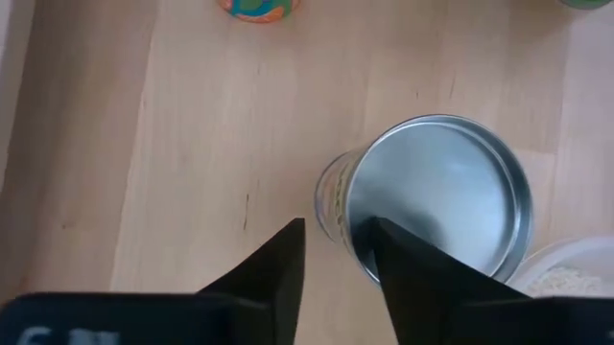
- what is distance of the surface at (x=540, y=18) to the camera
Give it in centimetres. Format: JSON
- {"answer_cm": 19.9}
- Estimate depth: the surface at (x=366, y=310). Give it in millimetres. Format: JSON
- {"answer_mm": 193}
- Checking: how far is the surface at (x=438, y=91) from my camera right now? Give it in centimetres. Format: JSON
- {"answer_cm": 19.4}
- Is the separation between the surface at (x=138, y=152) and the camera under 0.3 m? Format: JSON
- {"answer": true}
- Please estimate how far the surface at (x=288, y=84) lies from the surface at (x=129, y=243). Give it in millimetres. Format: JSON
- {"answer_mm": 133}
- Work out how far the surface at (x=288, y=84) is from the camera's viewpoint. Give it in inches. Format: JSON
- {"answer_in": 7.3}
